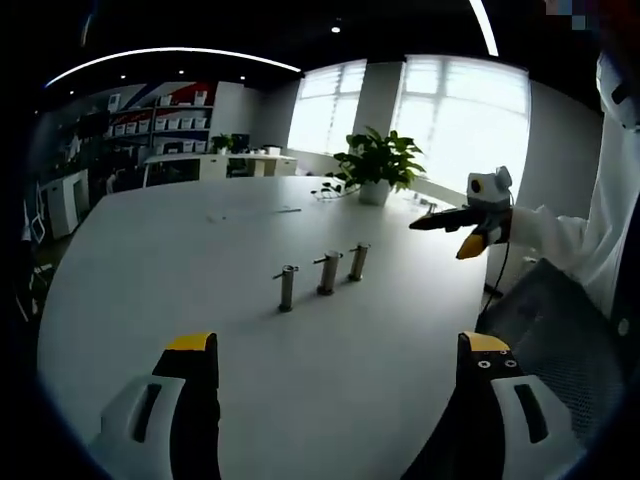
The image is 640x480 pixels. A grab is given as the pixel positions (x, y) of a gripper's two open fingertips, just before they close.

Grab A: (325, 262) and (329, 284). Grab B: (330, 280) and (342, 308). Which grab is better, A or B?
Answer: A

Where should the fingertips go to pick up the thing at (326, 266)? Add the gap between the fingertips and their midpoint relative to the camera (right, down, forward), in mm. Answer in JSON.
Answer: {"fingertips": [[317, 268], [336, 279]], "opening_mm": 35, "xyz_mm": [-9, 43, 301]}

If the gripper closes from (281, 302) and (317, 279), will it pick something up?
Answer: No

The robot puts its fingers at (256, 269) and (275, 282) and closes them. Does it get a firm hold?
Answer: No

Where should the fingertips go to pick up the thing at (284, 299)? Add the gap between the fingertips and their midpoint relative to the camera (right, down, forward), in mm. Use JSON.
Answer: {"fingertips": [[261, 294], [306, 284]], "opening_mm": 61, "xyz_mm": [-60, 56, 253]}

